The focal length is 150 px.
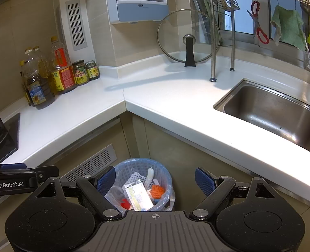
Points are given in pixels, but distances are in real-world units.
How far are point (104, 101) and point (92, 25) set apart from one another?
485 millimetres

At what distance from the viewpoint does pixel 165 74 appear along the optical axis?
0.668m

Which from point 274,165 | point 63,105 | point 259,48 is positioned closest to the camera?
point 274,165

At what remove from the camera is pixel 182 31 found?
2.645 ft

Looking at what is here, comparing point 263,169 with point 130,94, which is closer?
point 263,169

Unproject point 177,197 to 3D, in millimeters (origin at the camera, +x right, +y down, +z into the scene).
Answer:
(93, 297, 582)

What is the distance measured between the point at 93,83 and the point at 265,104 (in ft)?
2.669

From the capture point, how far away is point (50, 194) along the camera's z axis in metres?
0.067

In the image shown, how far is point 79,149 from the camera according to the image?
0.435m

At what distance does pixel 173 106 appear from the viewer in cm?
41.3

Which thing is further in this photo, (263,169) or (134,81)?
(134,81)

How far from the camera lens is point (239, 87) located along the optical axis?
21.35 inches

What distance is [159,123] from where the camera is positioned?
40.5 centimetres

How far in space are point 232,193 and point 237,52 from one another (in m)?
0.813

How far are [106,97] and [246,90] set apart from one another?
57.3cm

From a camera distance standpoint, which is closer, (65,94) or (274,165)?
(274,165)

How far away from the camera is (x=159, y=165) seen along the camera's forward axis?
55.1 cm

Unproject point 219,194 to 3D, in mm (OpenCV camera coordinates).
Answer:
(34, 36, 70)

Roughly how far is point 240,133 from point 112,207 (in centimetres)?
31.5

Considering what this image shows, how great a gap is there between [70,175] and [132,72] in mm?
524

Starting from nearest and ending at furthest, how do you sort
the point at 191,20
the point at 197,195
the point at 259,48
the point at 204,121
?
the point at 204,121, the point at 197,195, the point at 259,48, the point at 191,20

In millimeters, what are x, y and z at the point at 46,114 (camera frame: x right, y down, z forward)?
(-420, -51, 489)

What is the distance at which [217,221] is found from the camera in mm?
49
